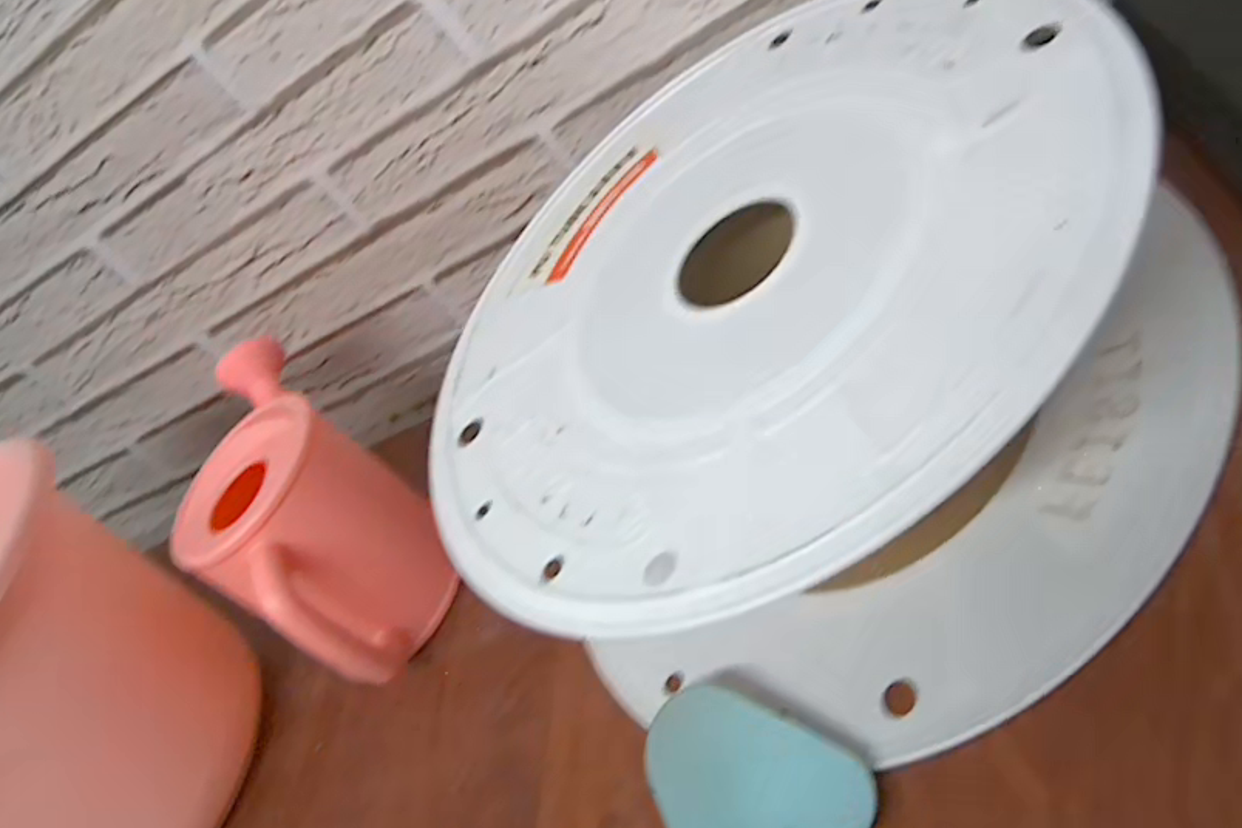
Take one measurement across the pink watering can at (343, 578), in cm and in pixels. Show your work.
Actual size: about 13.9 cm
Edges: (220, 445), (412, 652)
Size in pixels = sqrt((412 - 220)^2 + (652 - 445)^2) = 282 px
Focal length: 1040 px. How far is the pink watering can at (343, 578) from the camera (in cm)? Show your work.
Distance from the camera = focal length * actual size / size in pixels = 1040 * 13.9 / 282 = 51.3 cm
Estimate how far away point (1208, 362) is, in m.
0.359
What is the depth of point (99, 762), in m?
0.495
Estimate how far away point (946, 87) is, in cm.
37.8
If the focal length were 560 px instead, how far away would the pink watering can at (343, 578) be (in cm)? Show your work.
Distance from the camera = focal length * actual size / size in pixels = 560 * 13.9 / 282 = 27.6 cm
